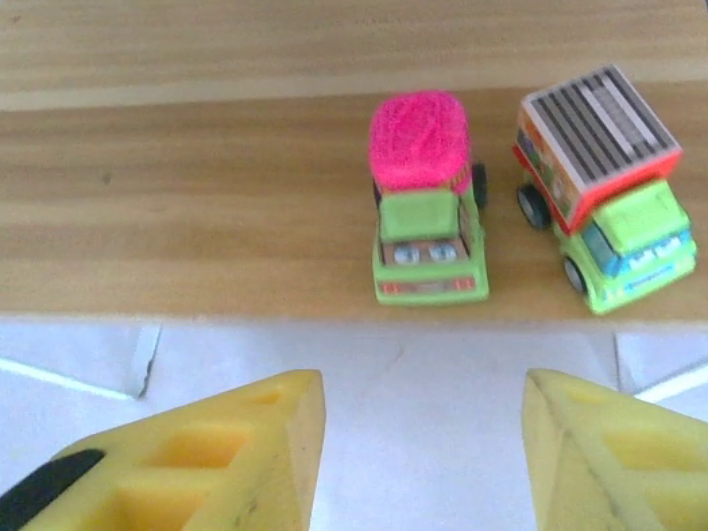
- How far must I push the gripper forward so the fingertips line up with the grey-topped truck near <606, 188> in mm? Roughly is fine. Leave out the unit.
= 40
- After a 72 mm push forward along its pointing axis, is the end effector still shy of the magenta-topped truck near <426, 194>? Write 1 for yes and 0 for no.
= 0
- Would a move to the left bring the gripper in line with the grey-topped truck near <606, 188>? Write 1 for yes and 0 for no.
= 0
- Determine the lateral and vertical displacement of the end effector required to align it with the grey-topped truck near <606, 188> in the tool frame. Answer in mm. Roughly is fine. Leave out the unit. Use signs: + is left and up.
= [-41, +23]
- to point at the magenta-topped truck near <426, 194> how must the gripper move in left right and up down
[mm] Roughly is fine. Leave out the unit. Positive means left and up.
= [-1, +18]
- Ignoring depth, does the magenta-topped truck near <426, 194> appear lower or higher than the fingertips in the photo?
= higher
